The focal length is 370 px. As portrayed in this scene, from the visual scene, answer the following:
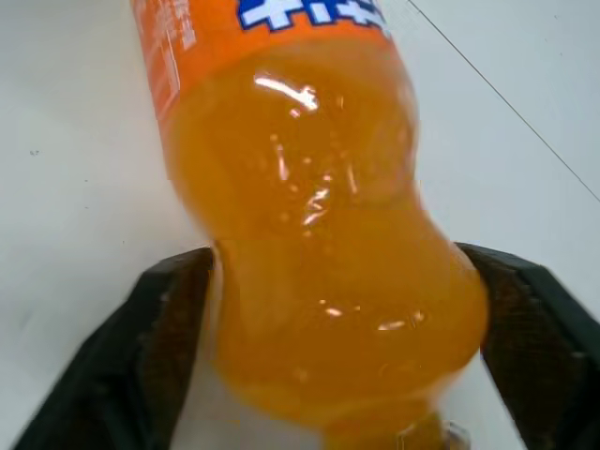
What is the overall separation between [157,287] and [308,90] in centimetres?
4.8

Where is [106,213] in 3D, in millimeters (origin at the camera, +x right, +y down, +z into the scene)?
(-51, -3, 98)

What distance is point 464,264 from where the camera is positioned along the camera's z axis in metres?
0.076

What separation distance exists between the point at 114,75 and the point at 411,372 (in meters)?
0.111

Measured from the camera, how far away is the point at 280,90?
0.234 feet

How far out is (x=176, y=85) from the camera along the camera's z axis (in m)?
0.080

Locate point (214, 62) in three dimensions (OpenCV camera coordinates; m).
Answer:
(-0.016, -0.033, 0.074)

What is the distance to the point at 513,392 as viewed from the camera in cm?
7.4

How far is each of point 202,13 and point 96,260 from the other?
64mm

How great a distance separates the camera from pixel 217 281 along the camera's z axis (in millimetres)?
90

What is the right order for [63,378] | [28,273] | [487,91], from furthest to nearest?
[487,91] > [28,273] > [63,378]

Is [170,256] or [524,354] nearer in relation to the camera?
[524,354]

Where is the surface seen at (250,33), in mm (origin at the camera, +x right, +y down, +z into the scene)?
(-9, -38, 73)

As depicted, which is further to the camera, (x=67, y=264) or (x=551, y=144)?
(x=551, y=144)

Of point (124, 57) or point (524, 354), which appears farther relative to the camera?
point (124, 57)

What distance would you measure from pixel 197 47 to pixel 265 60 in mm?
16

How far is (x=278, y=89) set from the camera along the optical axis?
71 mm

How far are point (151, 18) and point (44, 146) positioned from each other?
1.78 inches

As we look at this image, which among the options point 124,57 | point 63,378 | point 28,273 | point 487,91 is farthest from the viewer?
point 487,91

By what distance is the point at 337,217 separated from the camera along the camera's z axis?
70mm

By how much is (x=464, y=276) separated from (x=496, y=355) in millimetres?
21

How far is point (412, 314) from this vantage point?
0.217 ft

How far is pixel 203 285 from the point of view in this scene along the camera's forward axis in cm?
8.7
